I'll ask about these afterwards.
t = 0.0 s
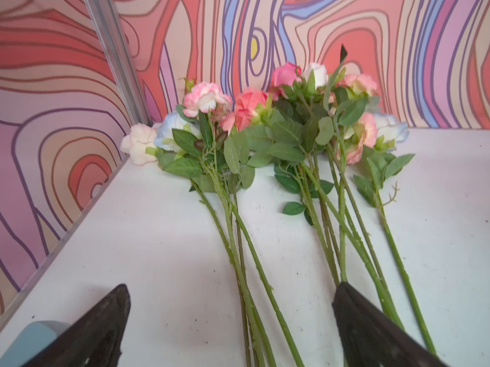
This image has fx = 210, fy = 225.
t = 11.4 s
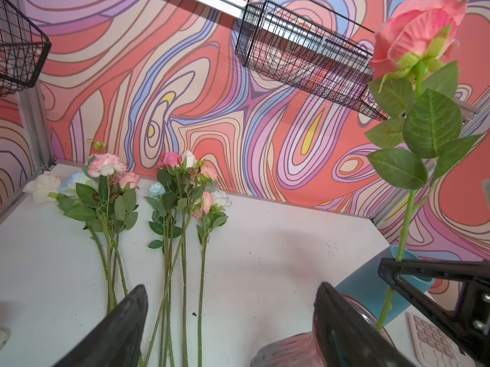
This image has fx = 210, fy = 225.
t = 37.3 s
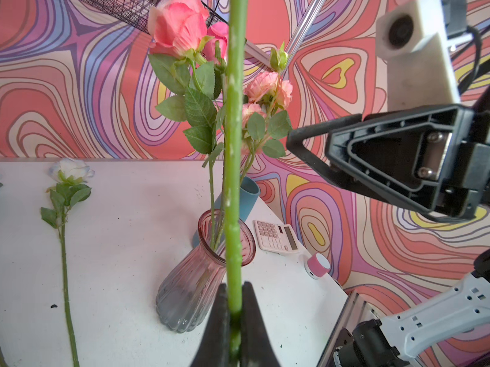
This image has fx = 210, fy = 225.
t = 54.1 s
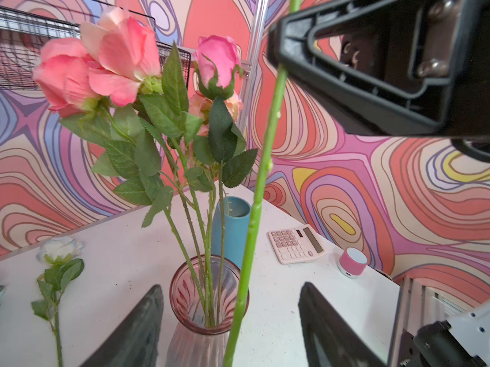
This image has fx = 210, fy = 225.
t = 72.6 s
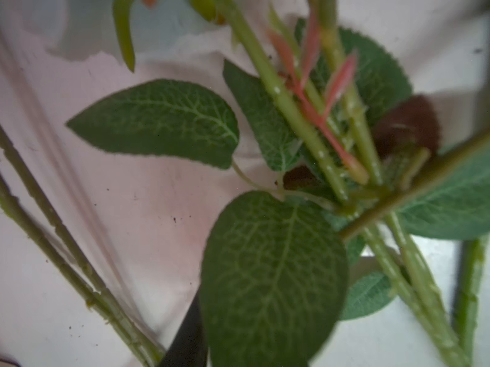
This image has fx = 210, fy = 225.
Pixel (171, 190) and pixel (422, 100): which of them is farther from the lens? Pixel (171, 190).
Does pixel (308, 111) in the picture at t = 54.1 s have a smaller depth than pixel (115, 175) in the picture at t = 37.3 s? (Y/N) N.
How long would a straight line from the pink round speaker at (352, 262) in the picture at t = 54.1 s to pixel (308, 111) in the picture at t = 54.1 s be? 0.463 meters.
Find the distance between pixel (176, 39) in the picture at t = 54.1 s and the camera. 0.575 meters.
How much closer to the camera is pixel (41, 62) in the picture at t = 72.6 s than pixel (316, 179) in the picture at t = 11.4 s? 0.697 meters.
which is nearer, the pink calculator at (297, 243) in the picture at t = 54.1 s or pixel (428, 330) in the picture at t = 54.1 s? Pixel (428, 330) in the picture at t = 54.1 s.
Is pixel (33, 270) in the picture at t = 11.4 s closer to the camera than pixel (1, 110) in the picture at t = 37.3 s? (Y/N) Y.
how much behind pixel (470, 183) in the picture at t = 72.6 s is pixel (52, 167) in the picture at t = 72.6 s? 0.027 meters.
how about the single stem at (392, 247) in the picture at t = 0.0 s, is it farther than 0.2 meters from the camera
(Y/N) Y.
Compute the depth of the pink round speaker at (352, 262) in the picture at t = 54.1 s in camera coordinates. 0.594 meters.
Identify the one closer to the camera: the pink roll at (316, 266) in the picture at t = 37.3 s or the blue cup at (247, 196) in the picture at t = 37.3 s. The blue cup.
